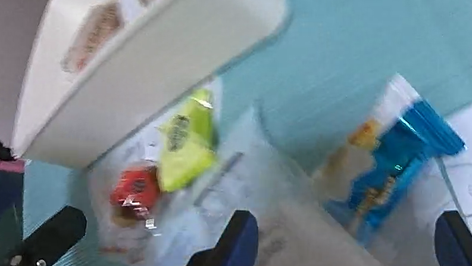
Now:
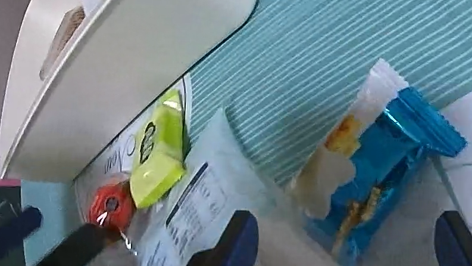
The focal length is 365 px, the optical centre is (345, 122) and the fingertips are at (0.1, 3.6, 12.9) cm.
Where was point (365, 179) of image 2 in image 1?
[382, 170]
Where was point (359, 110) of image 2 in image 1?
[379, 114]
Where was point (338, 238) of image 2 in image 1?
[356, 217]
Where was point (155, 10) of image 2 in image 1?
[199, 16]
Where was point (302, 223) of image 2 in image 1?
[324, 204]
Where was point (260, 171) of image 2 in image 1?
[289, 161]
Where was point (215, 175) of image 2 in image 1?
[247, 163]
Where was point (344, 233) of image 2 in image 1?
[362, 213]
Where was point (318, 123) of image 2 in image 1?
[342, 122]
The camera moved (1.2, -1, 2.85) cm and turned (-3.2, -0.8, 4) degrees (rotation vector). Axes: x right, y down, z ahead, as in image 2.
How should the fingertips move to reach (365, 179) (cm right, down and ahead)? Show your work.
In image 1: (382, 170)
Lens distortion: small
With the camera's turn undone = (382, 170) rotated by (3.2, 0.8, -4) degrees = (389, 147)
Shift in y = 147 − 179 = -32 px
Pixels from centre = 147 − 122 = 25 px
Depth = (focal length × move down − pixels from centre × move ahead) / shift = (365 × (-1) − 25 × 2.85) / (-32) = (-365 − 71.25) / (-32) = -436.25 / (-32) = 13.6 cm
Right of the camera = (x − centre x) × depth / focal length = (365 − 345) × 13.6 / 365 = 0.7 cm
Down from the camera = (y − centre y) × depth / focal length = (179 − 122) × 13.6 / 365 = 2.1 cm
From the fingertips = (right, down, depth) − fingertips = (0.7, 2.1, 13.6) − (0.1, 3.6, 12.9) = (0.6, -1.5, 0.7) cm
Is that point where the fingertips would close? maybe
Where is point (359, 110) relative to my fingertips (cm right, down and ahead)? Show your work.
In image 1: (379, 114)
Lens distortion: small
With the camera's turn undone = (379, 114) rotated by (3.2, 0.8, -4) degrees = (383, 91)
Shift in x = 383 − 359 = 24 px
Pixels from centre = 383 − 345 = 38 px
Depth = (focal length × move right − pixels from centre × move ahead) / shift = (365 × 1.2 − 38 × 2.85) / 24 = (438 − 108.3) / 24 = 329.7 / 24 = 13.7 cm
Right of the camera = (x − centre x) × depth / focal length = (359 − 345) × 13.7 / 365 = 0.5 cm
Down from the camera = (y − centre y) × depth / focal length = (110 − 122) × 13.7 / 365 = -0.5 cm
From the fingertips = (right, down, depth) − fingertips = (0.5, -0.5, 13.7) − (0.1, 3.6, 12.9) = (0.4, -4.1, 0.8) cm
Is that point where the fingertips would close? no
